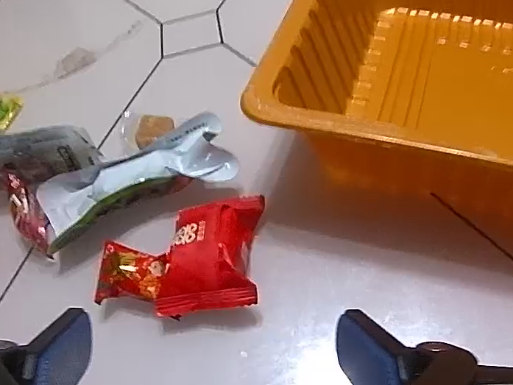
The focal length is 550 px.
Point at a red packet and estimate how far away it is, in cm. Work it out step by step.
Location: (212, 235)
Edge pixels: (206, 309), (213, 203)
Apparent size = √((213 - 206)² + (309 - 203)²) = 106 px
Real size ≈ 5.2 cm
Depth = focal length · real size / apparent size = 550 · 5.2 / 106 = 27.0 cm
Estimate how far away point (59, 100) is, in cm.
38.7
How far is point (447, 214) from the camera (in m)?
0.259
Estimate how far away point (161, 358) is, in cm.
24.9
